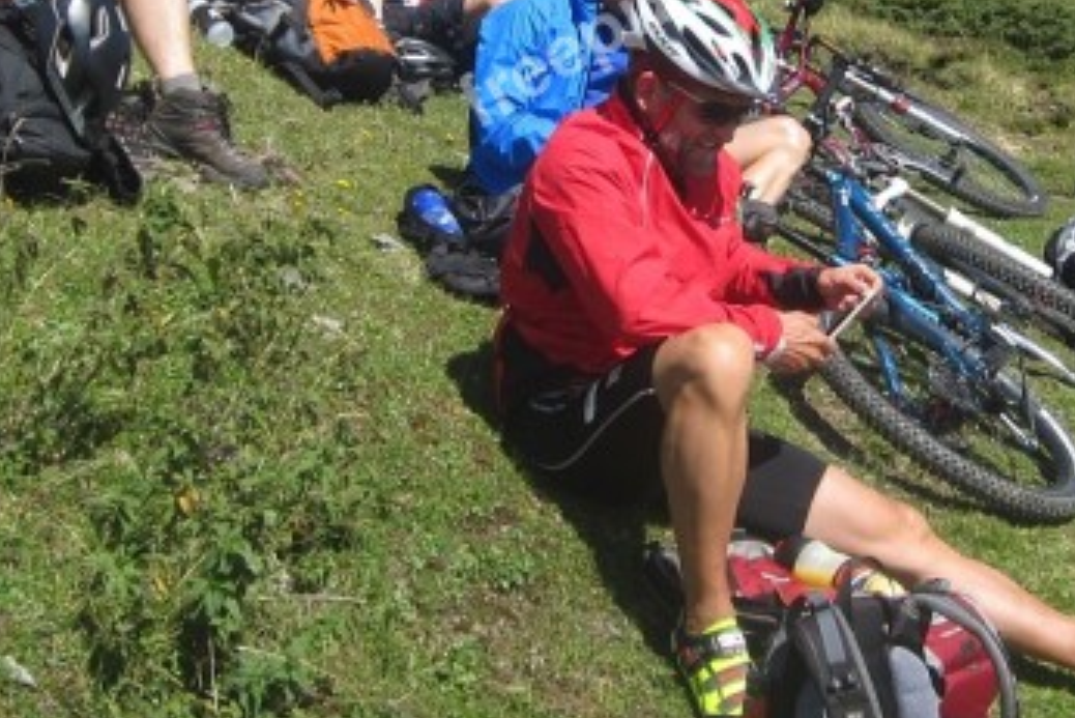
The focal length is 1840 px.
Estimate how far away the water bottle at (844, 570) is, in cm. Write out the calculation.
Opposite edges: (799, 547), (901, 596)
Actual size ~ 36.3 cm
Size in pixels = sqrt((901 - 799)**2 + (596 - 547)**2) = 113 px
Distance from the camera = focal length * actual size / size in pixels = 1840 * 36.3 / 113 = 591.1 cm
